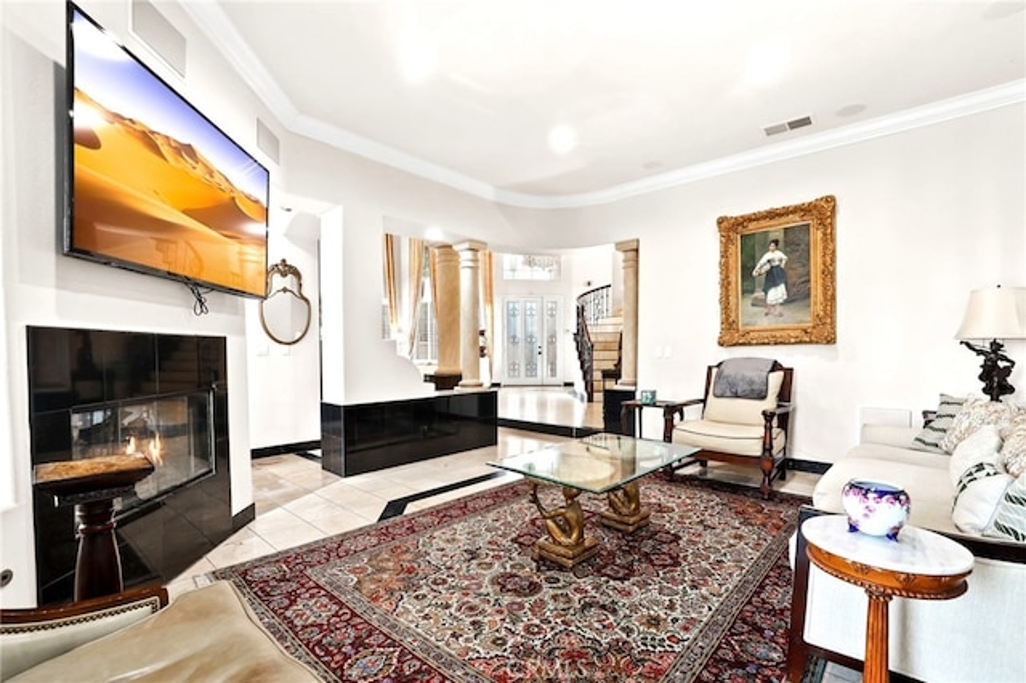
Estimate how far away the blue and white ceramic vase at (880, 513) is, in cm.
130.0
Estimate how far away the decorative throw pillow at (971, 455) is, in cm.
199.8
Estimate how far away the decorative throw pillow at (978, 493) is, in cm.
149.9
